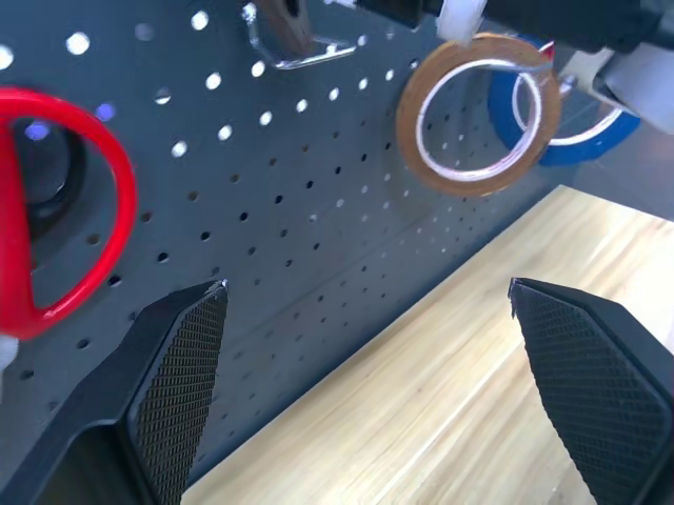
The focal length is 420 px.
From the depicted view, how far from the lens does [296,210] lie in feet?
0.841

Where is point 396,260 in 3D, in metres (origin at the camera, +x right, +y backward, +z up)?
(0.057, -0.396, -0.006)

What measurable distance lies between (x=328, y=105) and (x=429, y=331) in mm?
243

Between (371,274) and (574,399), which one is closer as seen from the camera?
(574,399)

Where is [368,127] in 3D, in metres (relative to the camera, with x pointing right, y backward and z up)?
(0.020, -0.261, 0.080)

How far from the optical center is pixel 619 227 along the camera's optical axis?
503 mm

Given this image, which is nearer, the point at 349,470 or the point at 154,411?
the point at 154,411

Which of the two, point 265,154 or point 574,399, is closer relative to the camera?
point 574,399

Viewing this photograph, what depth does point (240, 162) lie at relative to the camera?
0.689ft

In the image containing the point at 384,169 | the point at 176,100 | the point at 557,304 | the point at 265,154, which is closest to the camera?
the point at 557,304

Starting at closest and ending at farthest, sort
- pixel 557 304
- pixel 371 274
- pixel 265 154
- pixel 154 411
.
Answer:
1. pixel 154 411
2. pixel 557 304
3. pixel 265 154
4. pixel 371 274

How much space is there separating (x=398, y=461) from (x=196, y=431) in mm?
262

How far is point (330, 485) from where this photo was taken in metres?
0.294

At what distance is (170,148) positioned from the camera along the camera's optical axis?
0.180 metres

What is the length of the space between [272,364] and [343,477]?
98 mm

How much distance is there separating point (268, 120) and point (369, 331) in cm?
26.4

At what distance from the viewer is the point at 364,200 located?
11.87 inches

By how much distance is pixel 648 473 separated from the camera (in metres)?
0.063

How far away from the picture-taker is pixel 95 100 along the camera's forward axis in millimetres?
152

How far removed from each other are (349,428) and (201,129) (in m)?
0.249

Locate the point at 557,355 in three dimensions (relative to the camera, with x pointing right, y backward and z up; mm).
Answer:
(45, -84, -21)

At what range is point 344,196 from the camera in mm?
283

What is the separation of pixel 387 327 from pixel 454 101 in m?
0.209
